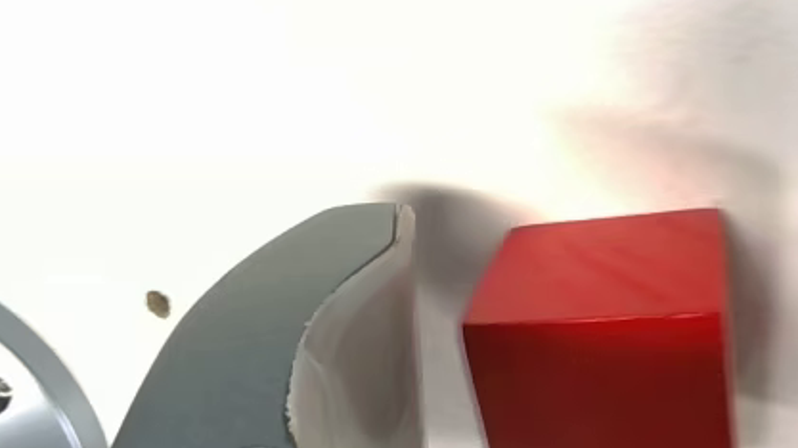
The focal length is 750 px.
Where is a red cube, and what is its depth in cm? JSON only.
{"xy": [615, 370], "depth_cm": 11.5}
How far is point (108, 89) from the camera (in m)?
0.173
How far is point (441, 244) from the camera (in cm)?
16.2
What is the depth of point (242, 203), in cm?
17.5
